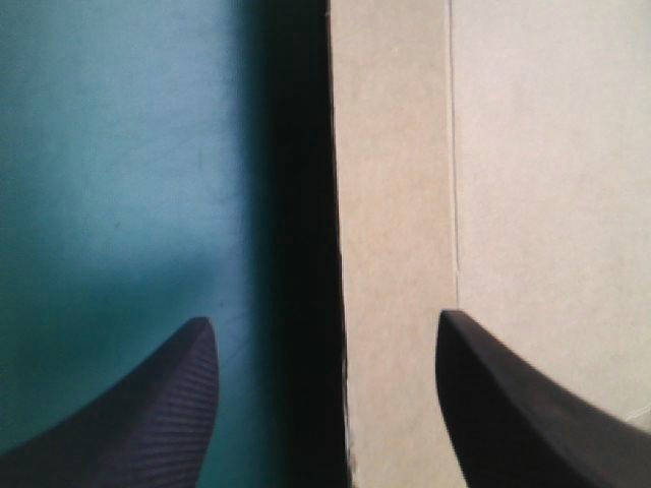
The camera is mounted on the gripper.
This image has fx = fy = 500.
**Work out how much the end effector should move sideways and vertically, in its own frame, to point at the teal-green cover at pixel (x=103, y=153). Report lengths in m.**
left: 0.074 meters and up: 0.032 meters

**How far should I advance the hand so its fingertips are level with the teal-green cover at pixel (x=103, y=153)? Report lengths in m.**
0.067 meters

